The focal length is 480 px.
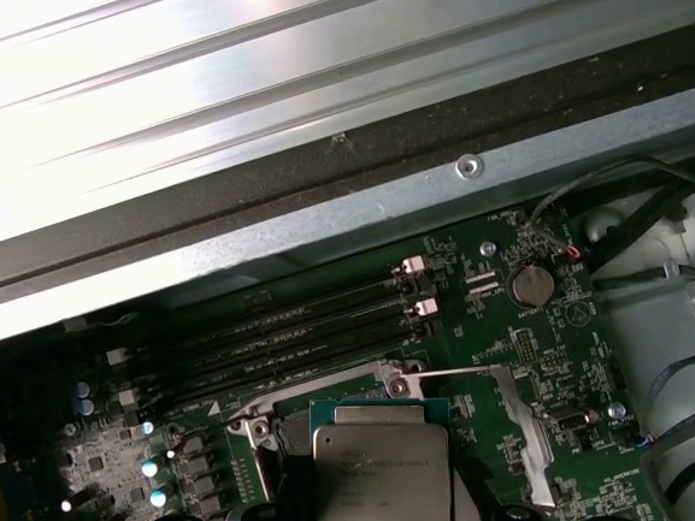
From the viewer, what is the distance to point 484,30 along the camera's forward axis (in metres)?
0.271

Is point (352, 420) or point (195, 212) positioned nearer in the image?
point (195, 212)

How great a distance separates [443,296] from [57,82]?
0.251 metres

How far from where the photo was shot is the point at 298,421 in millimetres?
232

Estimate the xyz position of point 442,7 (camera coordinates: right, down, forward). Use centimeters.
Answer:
(5.4, -14.4, 27.3)

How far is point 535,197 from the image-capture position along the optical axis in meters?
0.236

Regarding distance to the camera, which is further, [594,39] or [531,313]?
[594,39]

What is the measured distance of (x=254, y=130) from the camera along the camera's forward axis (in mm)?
272

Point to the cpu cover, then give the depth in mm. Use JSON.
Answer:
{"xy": [529, 431], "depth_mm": 229}

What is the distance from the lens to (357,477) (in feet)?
0.462

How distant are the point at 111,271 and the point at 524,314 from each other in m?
0.198

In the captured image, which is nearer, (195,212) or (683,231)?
(195,212)

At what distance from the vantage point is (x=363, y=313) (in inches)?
9.27

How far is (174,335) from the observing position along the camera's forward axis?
0.785 feet

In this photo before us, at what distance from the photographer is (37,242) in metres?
0.091

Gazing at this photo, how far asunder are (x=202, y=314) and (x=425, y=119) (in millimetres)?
181

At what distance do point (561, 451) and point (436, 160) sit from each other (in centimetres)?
19.8

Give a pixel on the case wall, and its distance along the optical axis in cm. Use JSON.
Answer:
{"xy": [323, 218], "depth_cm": 9.1}

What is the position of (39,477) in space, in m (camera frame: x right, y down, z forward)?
(-0.156, 0.110, 0.235)
